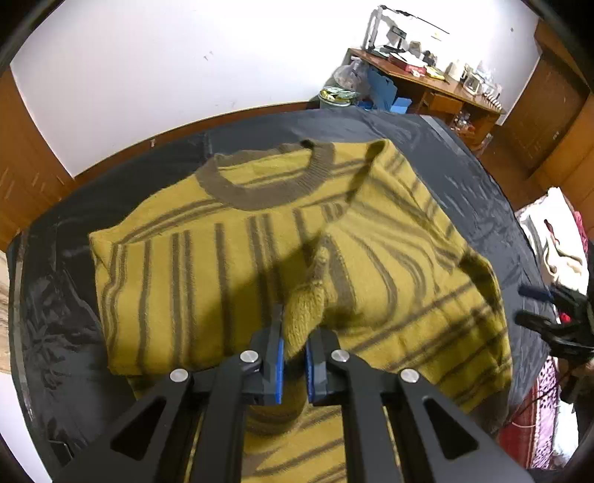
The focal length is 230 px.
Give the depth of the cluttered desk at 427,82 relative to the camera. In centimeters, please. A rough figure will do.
92 cm
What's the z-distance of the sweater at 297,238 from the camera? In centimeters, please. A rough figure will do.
23 cm
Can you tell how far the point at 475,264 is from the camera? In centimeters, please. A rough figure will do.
23 cm
